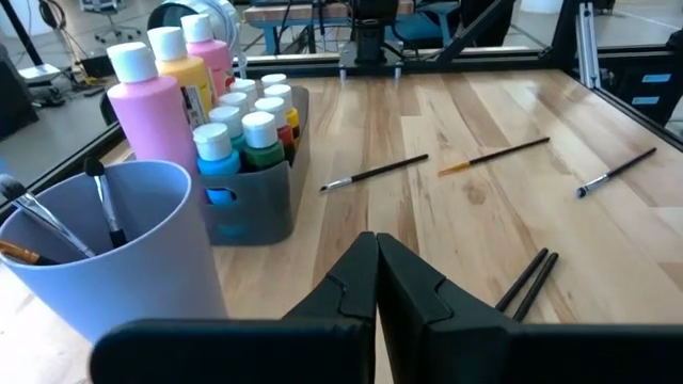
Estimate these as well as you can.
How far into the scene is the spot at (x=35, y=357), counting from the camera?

9.2 inches

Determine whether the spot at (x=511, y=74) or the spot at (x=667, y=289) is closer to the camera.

The spot at (x=667, y=289)

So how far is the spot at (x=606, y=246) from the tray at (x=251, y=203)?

11.7 inches

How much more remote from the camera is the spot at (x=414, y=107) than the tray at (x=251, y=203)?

10.8 inches

